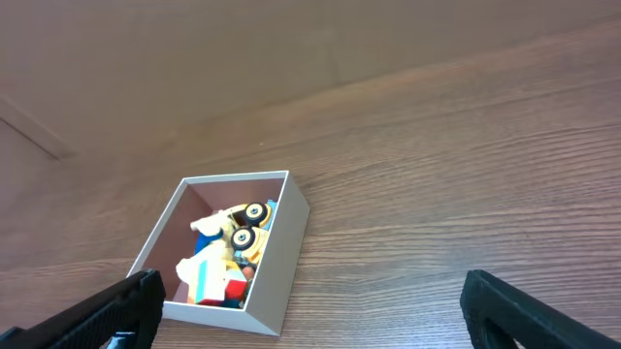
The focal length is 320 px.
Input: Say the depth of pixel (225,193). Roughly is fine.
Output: around 0.51 metres
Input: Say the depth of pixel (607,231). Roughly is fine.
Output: around 0.34 metres
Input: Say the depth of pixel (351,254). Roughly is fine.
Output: around 0.42 metres
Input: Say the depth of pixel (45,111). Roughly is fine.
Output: around 0.81 metres
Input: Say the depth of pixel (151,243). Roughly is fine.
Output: around 0.44 metres
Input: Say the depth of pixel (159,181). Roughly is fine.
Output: around 0.69 metres
